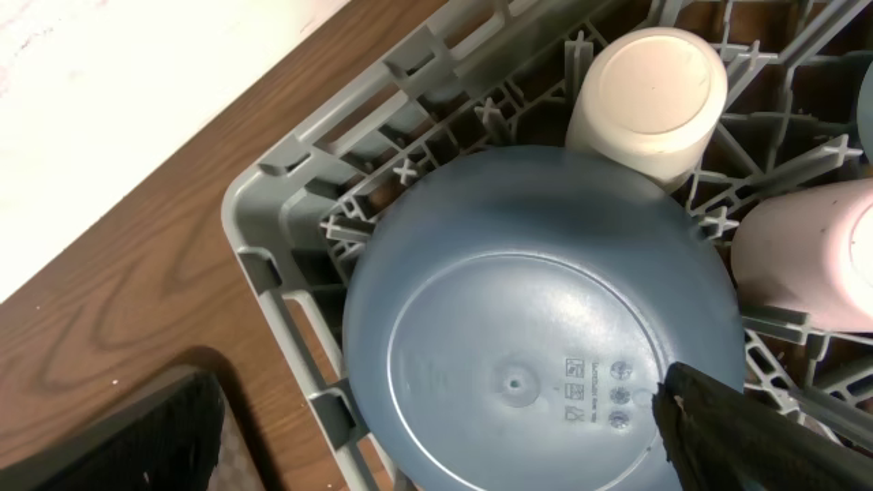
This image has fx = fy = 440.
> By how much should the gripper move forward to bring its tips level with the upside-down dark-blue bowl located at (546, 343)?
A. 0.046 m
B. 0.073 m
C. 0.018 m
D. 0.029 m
B.
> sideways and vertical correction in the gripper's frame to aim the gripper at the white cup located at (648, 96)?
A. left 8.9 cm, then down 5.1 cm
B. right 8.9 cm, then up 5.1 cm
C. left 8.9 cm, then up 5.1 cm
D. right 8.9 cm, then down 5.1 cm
B.
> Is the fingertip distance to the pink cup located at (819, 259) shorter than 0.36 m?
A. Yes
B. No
A.
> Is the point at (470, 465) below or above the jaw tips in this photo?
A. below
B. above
A.
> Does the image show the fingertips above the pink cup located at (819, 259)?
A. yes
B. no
B.
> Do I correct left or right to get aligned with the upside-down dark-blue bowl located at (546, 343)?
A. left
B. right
B.
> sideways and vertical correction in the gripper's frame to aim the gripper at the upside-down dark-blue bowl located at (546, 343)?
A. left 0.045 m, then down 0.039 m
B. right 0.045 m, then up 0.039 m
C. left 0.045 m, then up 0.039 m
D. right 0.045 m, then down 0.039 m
D.
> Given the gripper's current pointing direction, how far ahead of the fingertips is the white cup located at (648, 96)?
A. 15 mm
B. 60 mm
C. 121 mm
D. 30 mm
C.
